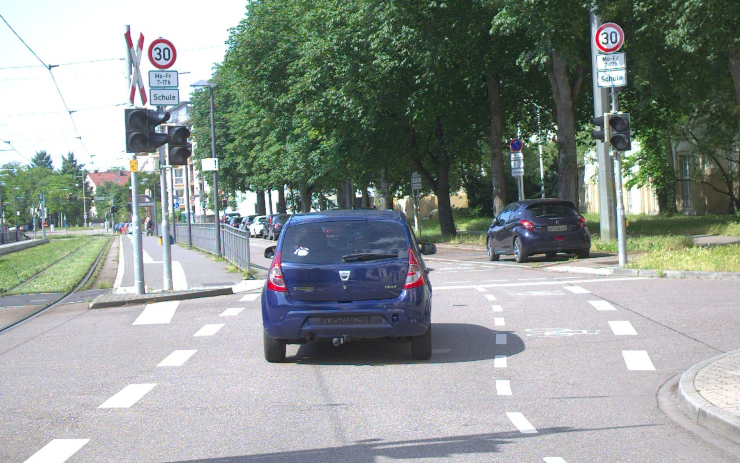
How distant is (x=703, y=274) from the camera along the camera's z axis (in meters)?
24.1

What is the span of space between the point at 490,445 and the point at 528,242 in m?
23.6

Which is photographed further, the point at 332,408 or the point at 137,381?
the point at 137,381

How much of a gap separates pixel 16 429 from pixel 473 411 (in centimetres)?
343

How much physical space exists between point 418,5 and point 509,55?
662cm

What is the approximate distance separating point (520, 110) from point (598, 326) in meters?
35.2

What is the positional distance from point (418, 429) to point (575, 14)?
20609 mm

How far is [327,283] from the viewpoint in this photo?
44.3ft

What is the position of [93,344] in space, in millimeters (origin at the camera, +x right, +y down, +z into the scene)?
(-3225, 1311, 16440)

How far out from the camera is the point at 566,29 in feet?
98.4

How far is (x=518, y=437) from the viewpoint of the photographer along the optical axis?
9.64 metres

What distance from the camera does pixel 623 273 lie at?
26.5 meters

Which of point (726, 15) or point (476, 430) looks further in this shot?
point (726, 15)

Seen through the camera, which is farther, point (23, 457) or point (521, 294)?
point (521, 294)

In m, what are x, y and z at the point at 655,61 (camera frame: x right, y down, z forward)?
(6.85, -4.05, 33.74)

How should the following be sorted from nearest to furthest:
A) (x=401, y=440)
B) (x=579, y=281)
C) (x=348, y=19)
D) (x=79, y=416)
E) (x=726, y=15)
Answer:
(x=401, y=440) → (x=79, y=416) → (x=579, y=281) → (x=726, y=15) → (x=348, y=19)

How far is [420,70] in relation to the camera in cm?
4764

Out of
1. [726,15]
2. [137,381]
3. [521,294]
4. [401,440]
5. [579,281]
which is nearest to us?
[401,440]

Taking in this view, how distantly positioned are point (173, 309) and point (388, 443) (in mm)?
12723

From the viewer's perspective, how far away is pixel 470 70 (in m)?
46.5

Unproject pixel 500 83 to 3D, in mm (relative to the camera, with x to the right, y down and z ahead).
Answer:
(4514, -5068, 48660)

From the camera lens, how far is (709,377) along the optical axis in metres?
12.0

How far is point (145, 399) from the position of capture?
38.2ft
